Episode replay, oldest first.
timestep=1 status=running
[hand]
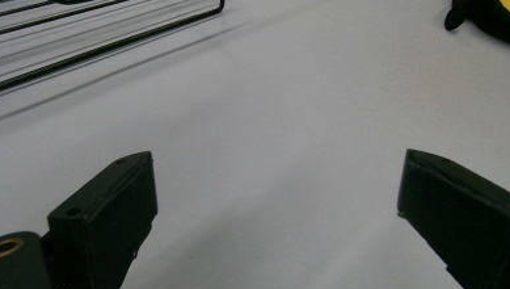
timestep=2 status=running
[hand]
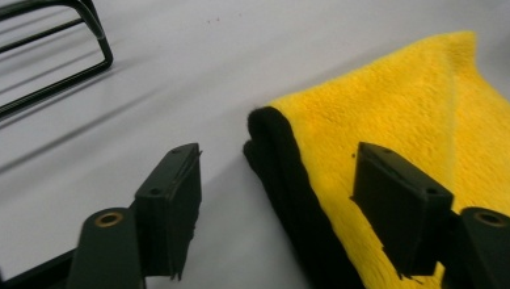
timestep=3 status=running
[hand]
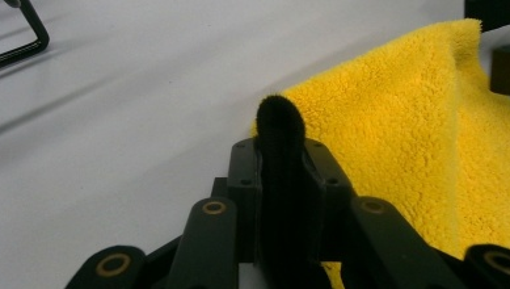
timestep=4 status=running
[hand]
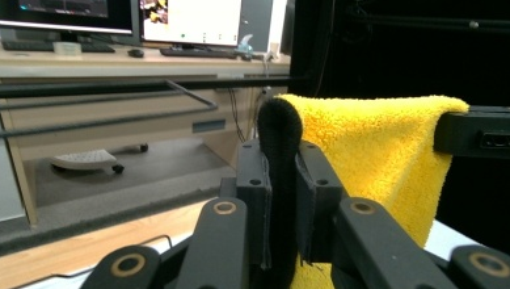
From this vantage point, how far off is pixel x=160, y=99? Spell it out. One hundred forty-three centimetres.
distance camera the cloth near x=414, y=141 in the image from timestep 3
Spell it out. Eleven centimetres.
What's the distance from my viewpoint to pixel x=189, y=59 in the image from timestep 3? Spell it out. Thirteen centimetres.
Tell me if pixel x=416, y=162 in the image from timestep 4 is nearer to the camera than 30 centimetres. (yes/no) Yes.
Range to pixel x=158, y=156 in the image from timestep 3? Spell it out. Eleven centimetres.
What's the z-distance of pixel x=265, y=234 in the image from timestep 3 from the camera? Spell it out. Eight centimetres.
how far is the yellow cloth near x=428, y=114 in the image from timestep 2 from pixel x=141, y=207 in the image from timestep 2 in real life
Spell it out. Sixteen centimetres.
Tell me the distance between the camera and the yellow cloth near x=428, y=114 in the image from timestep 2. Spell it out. Sixteen centimetres.
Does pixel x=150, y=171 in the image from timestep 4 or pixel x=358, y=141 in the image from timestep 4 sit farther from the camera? Pixel x=150, y=171 in the image from timestep 4.
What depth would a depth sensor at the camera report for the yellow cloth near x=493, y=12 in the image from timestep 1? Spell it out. Twenty-seven centimetres.
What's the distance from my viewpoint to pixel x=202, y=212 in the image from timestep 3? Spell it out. Seven centimetres.
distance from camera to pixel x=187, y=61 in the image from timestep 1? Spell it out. Twenty-one centimetres.
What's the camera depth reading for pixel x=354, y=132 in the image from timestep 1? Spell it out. Eighteen centimetres.
